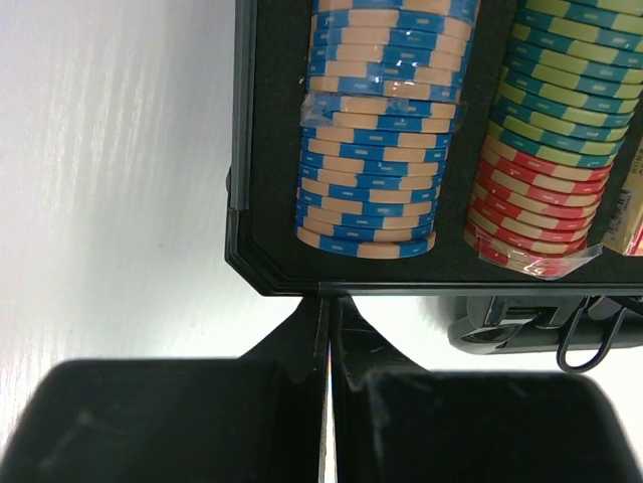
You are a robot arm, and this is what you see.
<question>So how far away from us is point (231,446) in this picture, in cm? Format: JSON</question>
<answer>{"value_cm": 3.0}</answer>
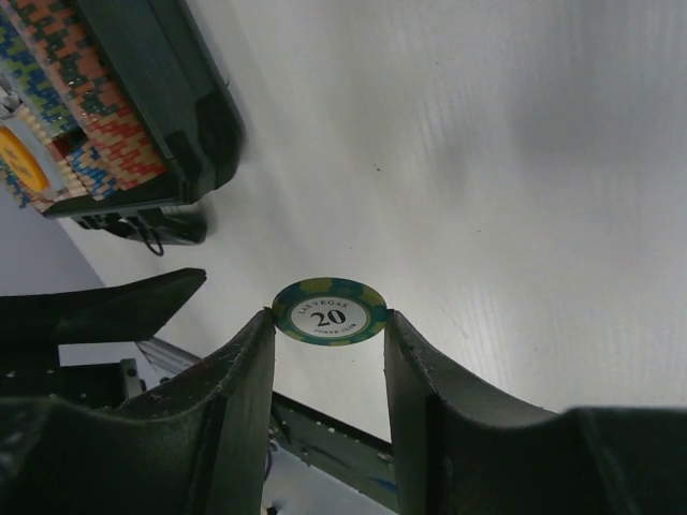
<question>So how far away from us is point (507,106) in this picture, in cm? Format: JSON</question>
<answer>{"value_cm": 15.4}</answer>
